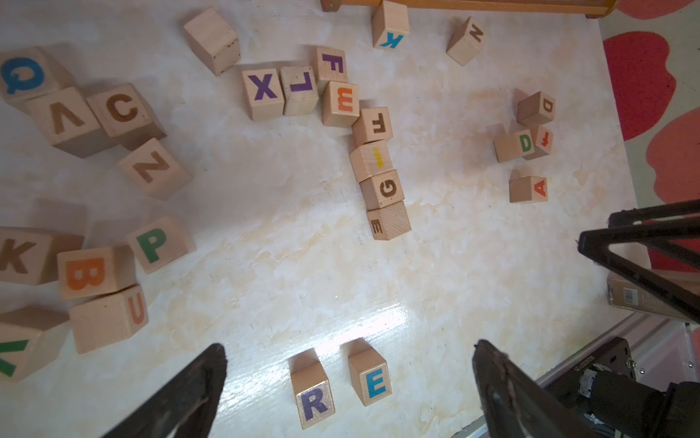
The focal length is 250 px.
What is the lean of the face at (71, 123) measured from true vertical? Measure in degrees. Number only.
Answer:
88
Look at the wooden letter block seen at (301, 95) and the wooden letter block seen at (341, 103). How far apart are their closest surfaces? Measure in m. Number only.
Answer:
0.010
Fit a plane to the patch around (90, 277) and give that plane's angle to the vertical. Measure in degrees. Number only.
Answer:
89
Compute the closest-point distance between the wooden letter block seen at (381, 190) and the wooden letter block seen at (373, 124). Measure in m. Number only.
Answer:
0.030
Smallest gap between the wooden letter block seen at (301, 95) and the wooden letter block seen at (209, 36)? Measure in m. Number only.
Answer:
0.038
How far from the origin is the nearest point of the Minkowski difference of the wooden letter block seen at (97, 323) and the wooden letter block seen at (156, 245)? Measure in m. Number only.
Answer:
0.017
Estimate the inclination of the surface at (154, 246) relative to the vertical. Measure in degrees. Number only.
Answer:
88
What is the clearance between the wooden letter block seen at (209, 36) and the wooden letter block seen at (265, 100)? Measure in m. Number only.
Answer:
0.020
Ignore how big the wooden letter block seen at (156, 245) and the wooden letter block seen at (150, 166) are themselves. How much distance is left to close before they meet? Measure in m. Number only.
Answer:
0.016
